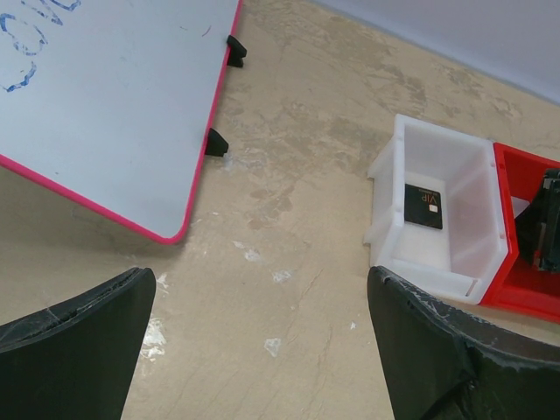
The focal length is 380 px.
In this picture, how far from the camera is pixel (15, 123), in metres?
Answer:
0.249 metres
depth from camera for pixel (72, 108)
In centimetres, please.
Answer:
28.6 centimetres
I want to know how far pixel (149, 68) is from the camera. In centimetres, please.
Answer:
36.0 centimetres
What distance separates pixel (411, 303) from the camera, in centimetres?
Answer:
10.3 centimetres
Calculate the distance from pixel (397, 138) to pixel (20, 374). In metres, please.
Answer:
0.387 metres
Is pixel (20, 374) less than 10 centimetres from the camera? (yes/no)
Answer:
Yes
